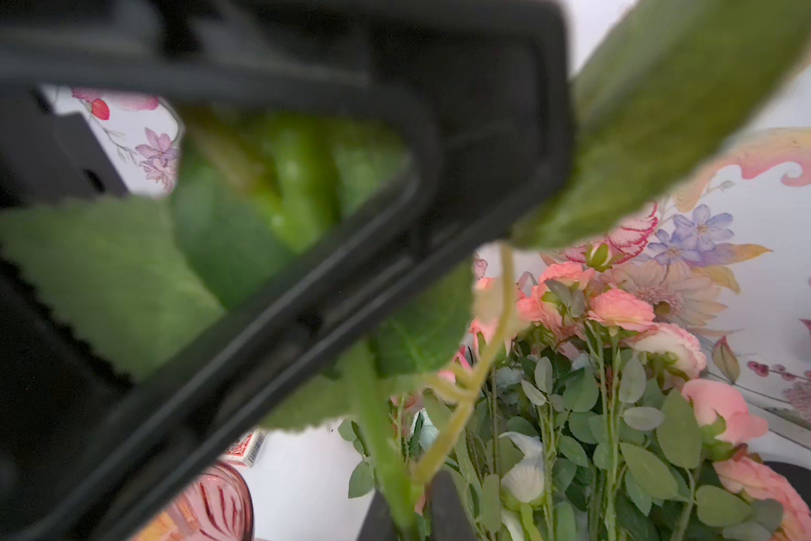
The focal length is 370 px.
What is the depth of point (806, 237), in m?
0.319
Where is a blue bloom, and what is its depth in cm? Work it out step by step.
Location: (704, 229)
Edges: (703, 204), (703, 251)
Size in the image = 251 - 204 = 47 px
Real size ≈ 4.5 cm
Distance = focal length * real size / size in the image = 370 * 4.5 / 47 = 35.4 cm
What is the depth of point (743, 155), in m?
0.319
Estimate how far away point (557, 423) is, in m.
0.367
